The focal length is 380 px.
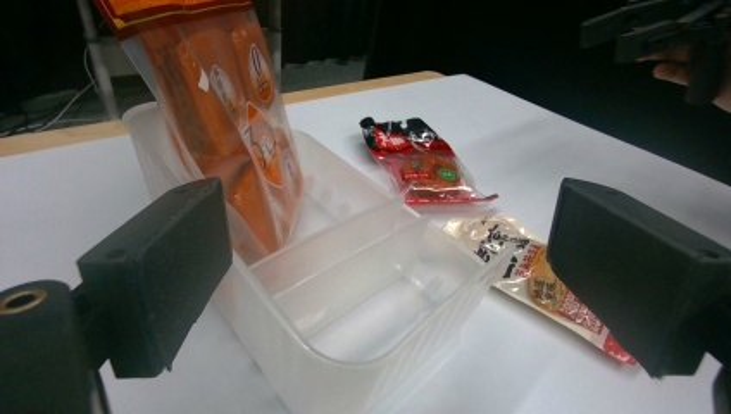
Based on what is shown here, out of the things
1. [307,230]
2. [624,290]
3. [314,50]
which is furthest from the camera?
[314,50]

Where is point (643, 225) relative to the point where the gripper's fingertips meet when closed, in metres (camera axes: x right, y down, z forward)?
(0.049, 0.008, -0.036)

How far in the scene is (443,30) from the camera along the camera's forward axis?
4.694 feet

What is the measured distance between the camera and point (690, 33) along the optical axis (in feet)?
1.004

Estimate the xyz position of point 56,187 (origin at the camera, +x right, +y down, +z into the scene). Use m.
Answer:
(-0.259, -0.017, 0.311)

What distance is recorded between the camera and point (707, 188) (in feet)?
1.627

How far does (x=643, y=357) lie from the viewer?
0.071 meters

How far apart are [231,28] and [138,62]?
0.096 meters

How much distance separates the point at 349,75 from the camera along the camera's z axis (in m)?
2.541

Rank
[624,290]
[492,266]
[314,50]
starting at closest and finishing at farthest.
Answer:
[624,290] < [492,266] < [314,50]

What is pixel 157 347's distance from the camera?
0.215 feet

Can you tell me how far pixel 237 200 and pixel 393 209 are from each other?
0.109 m

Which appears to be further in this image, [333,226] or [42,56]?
[42,56]

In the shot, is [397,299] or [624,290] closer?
[624,290]

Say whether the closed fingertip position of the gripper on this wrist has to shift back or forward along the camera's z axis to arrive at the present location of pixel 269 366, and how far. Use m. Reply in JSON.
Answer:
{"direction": "forward", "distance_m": 0.077}

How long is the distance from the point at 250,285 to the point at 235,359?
91mm

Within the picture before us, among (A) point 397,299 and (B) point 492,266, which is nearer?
(B) point 492,266

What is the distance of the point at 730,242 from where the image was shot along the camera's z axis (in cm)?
39.9

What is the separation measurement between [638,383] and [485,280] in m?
0.154

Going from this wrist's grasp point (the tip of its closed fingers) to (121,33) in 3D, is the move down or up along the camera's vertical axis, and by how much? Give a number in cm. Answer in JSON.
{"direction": "up", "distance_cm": 5.7}

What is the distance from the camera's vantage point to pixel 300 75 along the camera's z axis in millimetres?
2394

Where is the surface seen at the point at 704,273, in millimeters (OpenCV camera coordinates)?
(56, 11, 61)

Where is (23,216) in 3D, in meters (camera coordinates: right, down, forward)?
(-0.258, 0.007, 0.280)

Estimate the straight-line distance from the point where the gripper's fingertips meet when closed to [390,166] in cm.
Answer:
28.6

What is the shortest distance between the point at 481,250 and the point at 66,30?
6.838 ft

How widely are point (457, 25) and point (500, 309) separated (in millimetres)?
1340

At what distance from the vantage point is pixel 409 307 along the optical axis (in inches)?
10.52
